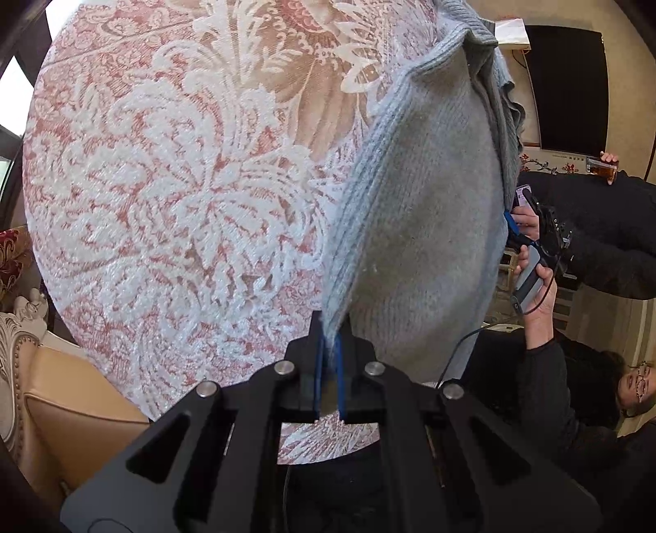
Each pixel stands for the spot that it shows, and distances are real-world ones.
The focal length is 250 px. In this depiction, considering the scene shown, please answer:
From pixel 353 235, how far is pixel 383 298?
0.049 metres

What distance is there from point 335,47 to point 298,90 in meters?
0.043

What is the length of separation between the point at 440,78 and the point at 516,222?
407 mm

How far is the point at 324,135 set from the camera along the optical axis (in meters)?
0.115

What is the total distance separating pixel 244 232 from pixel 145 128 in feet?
0.195

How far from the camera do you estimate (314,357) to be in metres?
0.087

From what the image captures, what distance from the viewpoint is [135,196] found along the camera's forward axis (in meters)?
0.066

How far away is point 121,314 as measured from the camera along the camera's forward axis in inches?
2.70

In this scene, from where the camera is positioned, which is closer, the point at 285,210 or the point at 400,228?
the point at 285,210

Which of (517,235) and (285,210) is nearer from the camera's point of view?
(285,210)

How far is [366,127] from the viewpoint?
13.3 cm

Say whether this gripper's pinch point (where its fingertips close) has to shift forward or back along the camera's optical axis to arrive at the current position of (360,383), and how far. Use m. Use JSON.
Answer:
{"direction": "back", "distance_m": 0.057}

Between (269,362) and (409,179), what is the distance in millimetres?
129

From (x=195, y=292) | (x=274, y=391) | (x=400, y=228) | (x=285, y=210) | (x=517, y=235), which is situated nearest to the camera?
(x=274, y=391)

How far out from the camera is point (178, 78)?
0.206 ft

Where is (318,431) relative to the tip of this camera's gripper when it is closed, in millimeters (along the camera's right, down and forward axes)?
(-10, 101, 32)

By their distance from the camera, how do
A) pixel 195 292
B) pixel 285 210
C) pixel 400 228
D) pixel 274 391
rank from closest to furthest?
pixel 274 391 < pixel 195 292 < pixel 285 210 < pixel 400 228

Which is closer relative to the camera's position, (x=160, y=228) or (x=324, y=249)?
(x=160, y=228)

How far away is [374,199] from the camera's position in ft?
0.389

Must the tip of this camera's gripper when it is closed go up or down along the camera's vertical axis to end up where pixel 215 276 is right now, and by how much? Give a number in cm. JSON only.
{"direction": "up", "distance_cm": 2.7}

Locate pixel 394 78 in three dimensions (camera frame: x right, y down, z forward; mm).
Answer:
(43, -123, 137)

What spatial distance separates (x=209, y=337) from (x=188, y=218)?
51mm

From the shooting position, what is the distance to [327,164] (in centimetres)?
12.0

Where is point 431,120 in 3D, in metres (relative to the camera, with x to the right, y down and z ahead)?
(0.071, -0.096, 0.148)

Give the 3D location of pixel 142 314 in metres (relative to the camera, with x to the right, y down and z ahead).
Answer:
(-0.072, 0.022, 0.075)

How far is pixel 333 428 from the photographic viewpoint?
17.5 cm

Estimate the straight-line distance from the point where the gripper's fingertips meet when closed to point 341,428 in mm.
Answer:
126
